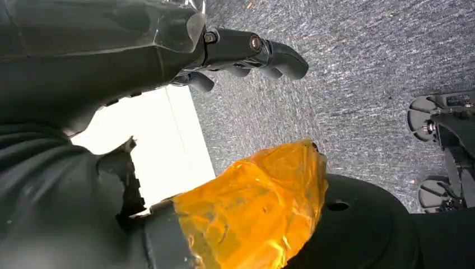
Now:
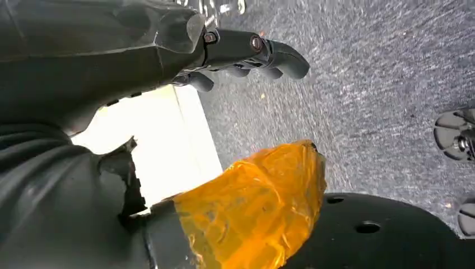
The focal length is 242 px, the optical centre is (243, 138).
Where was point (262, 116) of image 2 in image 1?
[247, 90]
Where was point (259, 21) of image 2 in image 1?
out of view
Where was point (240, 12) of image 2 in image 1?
out of view
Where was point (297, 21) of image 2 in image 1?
out of view
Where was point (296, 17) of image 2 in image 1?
out of view
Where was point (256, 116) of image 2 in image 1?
[240, 90]
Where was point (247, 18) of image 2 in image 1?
out of view
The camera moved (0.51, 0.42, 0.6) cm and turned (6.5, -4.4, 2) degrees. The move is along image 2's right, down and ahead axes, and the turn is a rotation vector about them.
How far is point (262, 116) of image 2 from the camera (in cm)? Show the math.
In image 1: (247, 90)
Lens distortion: small
With the camera's turn undone = (247, 90) rotated by (-6.5, 4.4, -2) degrees = (264, 117)
Parallax in x = 264 - 262 = 2 px, too small to triangulate
Estimated depth ≈ 69.8 cm
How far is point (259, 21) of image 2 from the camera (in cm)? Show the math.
In image 1: out of view, so can't triangulate
Estimated depth ≈ 60.2 cm
